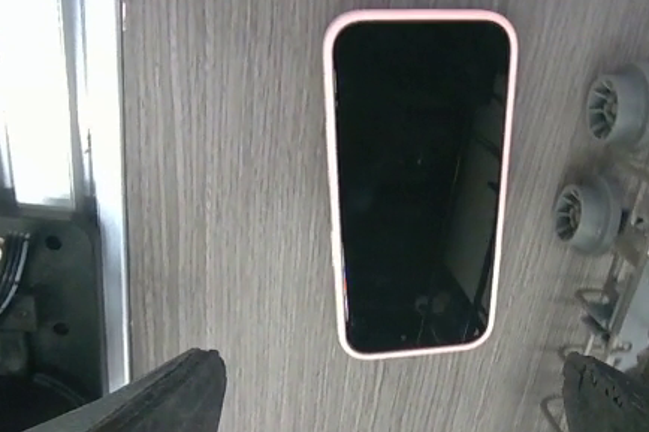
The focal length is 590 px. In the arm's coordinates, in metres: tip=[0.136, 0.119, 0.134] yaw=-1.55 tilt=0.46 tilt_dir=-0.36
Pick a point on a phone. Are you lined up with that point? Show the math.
Phone: pixel (419, 81)
Spot straight below the gripper: (345, 218)
Gap right in the image: about 0.031 m
Gap up in the image: about 0.055 m
Image right, in the arm's axes = (cos(yaw), sin(yaw)) = (cos(-1.55), sin(-1.55)) = (0.021, -1.000)
Image up, in the arm's axes = (-sin(yaw), cos(yaw)) = (1.000, 0.021)
Move = gap right * image right + gap up * image up = 0.031 * (0.021, -1.000) + 0.055 * (1.000, 0.021) = (0.056, -0.030) m
Goal = tip + move = (0.136, 0.119) + (0.056, -0.030) = (0.192, 0.089) m
Distance to move = sqrt(0.056^2 + (-0.030)^2) = 0.064 m
Lined up (within 0.02 m)? 0.064 >= 0.02, so no
